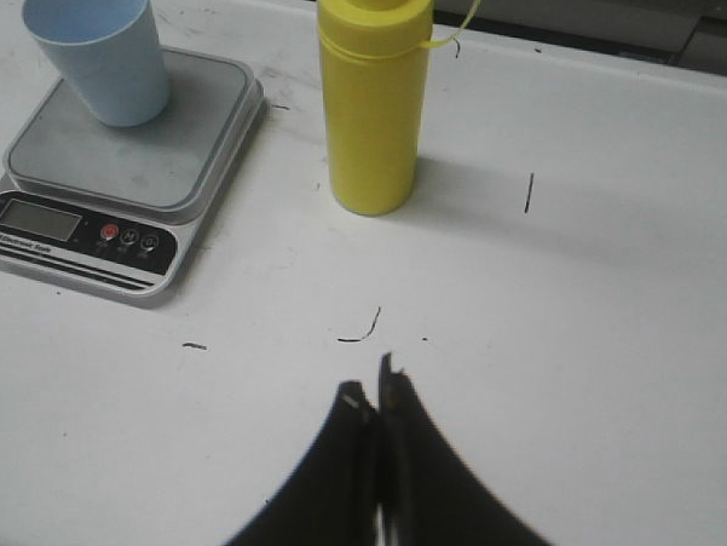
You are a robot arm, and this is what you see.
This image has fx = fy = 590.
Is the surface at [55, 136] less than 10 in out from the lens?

no

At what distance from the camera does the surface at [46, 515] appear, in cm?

33.5 cm

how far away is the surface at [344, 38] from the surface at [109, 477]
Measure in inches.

10.8 in

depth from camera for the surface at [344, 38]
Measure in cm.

30.1 cm

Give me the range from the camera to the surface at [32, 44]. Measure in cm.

52.1 cm

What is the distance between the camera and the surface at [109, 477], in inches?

13.6 in

